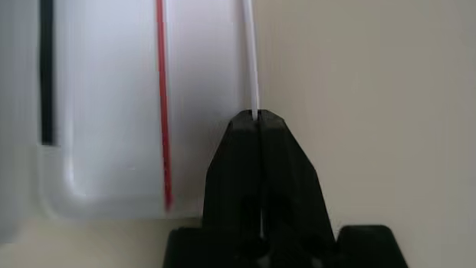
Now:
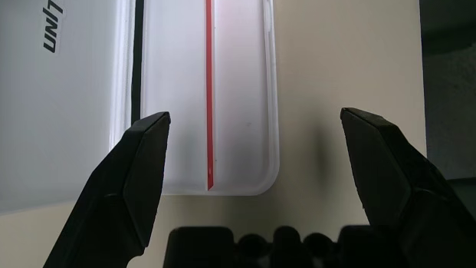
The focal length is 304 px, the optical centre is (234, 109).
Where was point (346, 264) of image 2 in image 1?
on the gripper
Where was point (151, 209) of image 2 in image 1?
on the gripper
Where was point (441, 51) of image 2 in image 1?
out of view
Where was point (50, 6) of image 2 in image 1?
out of view
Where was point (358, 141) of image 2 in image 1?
on the gripper
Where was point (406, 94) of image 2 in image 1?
out of view
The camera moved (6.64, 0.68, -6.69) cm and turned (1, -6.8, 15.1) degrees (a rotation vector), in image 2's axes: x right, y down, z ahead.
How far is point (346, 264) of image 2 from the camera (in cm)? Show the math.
Match in image 1: it moves with the camera, so can't triangulate
Estimated depth ≈ 5.7 cm
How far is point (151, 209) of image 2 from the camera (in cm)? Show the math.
Match in image 1: it moves with the camera, so can't triangulate
Estimated depth ≈ 9.9 cm
